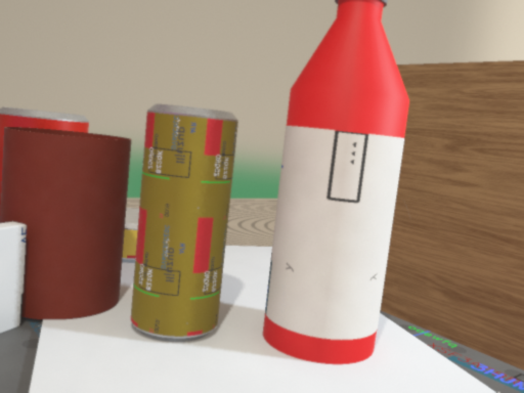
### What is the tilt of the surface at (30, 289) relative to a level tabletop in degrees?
90°

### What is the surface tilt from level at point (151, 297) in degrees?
90°

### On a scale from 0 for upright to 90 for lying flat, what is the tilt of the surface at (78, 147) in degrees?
0°

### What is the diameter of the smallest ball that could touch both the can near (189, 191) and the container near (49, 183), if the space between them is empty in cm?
2.1 centimeters

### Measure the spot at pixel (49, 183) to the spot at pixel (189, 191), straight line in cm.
8.5 centimeters

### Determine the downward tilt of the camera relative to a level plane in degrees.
7°

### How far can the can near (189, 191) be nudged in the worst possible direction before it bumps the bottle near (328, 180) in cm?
2.8 centimeters

